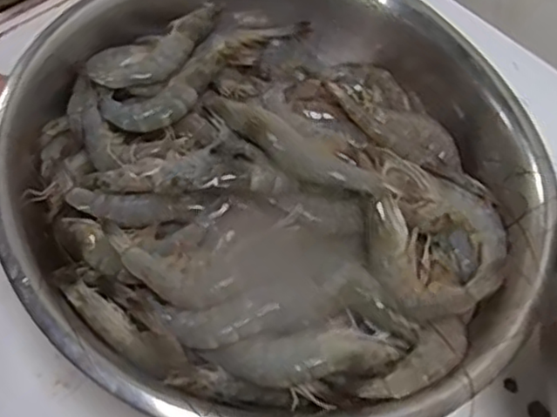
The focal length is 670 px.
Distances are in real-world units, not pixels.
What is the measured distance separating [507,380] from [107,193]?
0.32m

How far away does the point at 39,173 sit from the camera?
18.07 inches

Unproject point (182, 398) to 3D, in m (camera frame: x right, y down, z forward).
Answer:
(-0.055, 0.103, 0.378)

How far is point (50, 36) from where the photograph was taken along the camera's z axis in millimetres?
476

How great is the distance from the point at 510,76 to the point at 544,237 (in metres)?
0.34

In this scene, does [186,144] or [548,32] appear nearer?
[186,144]

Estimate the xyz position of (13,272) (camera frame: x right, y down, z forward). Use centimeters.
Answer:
(-16.0, 3.9, 38.6)

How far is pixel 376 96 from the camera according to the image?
1.760ft

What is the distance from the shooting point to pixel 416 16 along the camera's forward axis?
0.54 m

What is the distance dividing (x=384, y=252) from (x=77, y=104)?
0.24 meters

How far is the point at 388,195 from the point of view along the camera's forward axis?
43.6cm

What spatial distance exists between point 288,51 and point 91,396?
1.064 ft

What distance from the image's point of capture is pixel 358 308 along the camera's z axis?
42.9 centimetres

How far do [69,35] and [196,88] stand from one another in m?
0.11

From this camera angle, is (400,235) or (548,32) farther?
(548,32)

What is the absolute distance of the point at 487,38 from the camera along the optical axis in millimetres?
759

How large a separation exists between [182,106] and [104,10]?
11.4cm

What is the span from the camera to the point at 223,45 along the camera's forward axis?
1.736 ft

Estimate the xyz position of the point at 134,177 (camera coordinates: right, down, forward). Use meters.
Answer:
(-0.100, -0.021, 0.448)

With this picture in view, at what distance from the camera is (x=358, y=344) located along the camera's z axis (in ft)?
1.31
